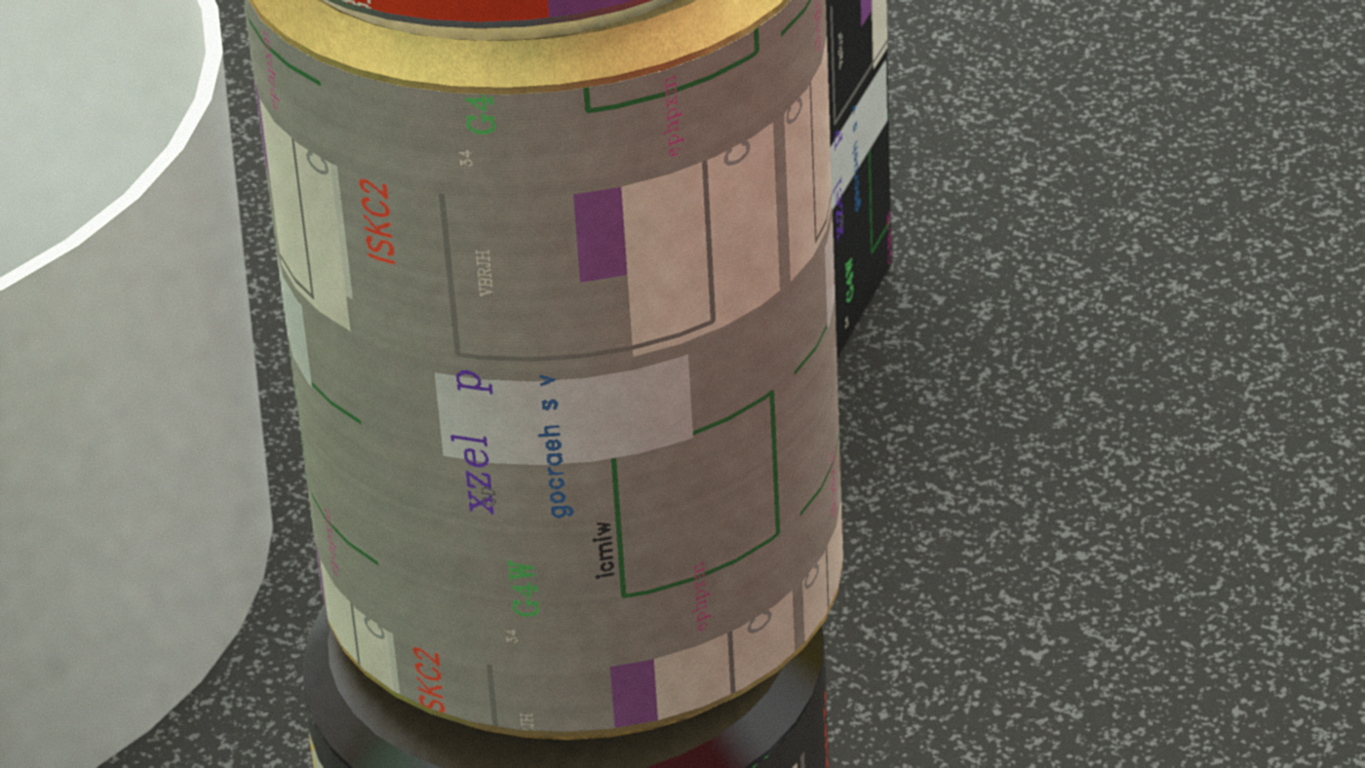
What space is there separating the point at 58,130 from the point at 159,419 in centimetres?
13.3

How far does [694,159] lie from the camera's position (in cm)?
47.4

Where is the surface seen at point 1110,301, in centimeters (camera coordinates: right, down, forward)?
(9.5, -1.8, 86.0)

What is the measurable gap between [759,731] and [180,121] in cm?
31.1

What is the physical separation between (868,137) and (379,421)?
0.354 m

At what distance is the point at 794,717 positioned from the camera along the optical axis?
0.533 meters

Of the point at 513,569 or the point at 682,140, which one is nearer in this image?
the point at 682,140

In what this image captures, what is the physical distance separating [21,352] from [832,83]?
200mm

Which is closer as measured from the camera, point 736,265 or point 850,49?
point 736,265

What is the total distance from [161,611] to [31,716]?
34 millimetres

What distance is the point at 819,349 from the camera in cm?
51.3

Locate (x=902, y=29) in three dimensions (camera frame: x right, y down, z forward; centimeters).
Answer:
(5.5, -8.8, 96.1)

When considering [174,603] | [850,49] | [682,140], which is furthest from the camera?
[850,49]

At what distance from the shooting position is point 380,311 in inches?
19.19

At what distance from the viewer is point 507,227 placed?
0.473m

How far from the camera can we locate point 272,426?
2.745 ft

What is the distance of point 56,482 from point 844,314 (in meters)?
0.207

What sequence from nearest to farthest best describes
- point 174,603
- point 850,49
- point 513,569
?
point 513,569, point 174,603, point 850,49

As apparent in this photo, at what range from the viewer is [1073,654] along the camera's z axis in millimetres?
761

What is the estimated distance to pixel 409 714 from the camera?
532 millimetres

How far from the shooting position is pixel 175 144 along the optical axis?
28.10 inches

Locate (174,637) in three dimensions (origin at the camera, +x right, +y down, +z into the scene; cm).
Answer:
(-9.9, 5.0, 75.4)

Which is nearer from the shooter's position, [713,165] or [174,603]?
[713,165]
